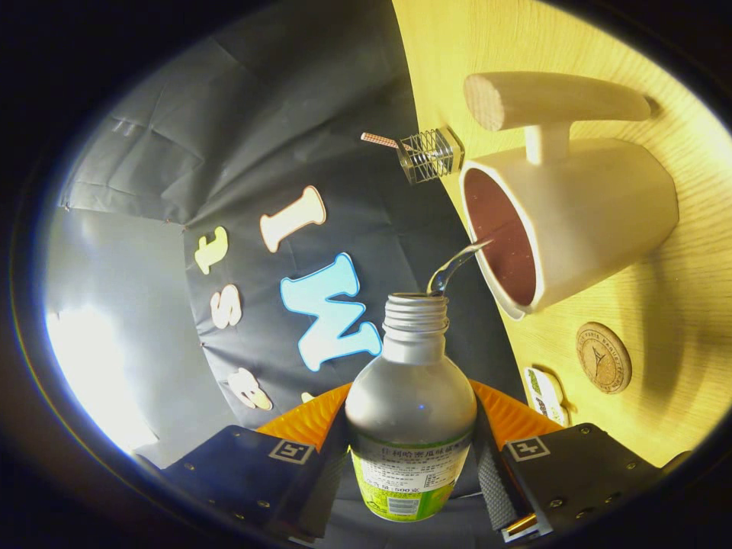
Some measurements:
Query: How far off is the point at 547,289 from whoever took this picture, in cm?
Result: 7.2 centimeters
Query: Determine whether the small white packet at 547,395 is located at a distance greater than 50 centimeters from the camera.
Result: no
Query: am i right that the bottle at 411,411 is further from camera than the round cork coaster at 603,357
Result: no
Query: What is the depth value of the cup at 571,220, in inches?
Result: 2.4 inches
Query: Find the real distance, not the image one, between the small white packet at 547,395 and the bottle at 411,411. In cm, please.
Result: 35.9 centimeters
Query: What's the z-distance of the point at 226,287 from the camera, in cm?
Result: 93.7 centimeters
